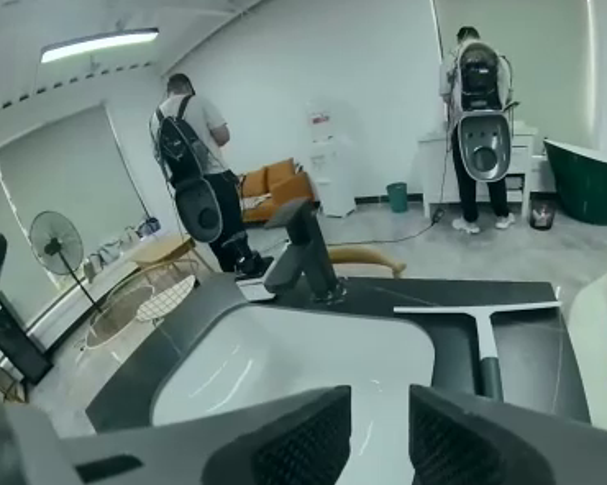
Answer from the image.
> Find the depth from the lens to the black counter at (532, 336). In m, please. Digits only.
0.212
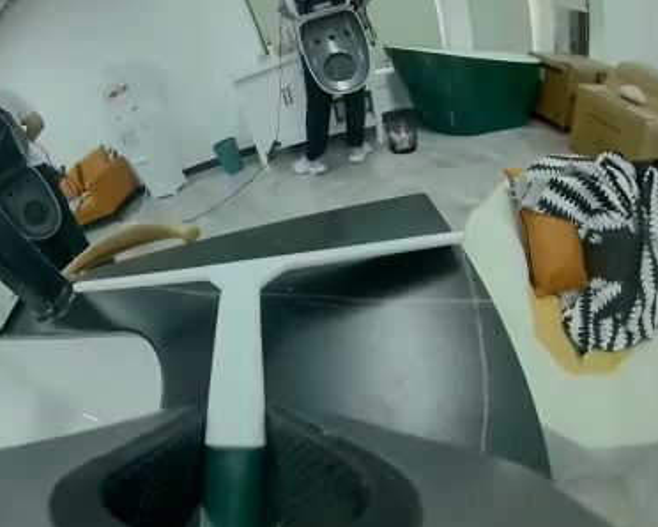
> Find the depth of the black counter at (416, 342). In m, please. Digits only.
0.135
